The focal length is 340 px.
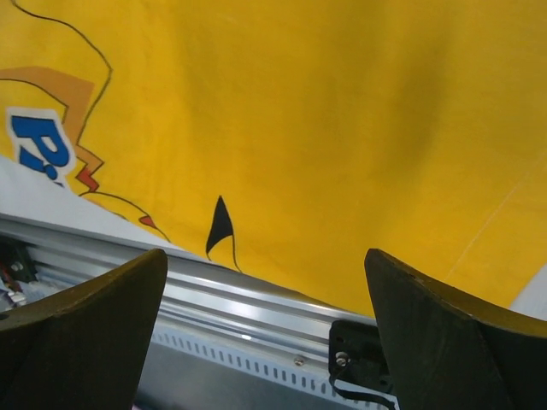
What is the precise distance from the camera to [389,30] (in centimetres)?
17.6

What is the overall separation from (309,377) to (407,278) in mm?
280

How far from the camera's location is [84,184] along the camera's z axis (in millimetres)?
331

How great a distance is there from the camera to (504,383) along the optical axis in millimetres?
62

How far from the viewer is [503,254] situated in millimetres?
210

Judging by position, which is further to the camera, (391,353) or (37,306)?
(391,353)

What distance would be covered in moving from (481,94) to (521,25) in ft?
0.11

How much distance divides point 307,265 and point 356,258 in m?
0.04

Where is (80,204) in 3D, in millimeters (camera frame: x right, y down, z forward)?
(-204, -4, 351)

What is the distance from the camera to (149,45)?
0.23 meters

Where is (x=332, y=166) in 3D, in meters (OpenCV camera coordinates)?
(0.040, -0.028, 0.225)

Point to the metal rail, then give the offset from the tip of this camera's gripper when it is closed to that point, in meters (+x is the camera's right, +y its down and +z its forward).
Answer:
(256,318), offset (-0.013, 0.090, 0.184)

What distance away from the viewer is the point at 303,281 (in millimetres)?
284

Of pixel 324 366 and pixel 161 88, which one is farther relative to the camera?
pixel 324 366

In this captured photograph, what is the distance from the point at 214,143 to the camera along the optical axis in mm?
252

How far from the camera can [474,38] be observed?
0.540ft

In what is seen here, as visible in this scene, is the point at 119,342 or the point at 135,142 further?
the point at 135,142

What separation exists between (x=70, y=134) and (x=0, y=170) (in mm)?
147
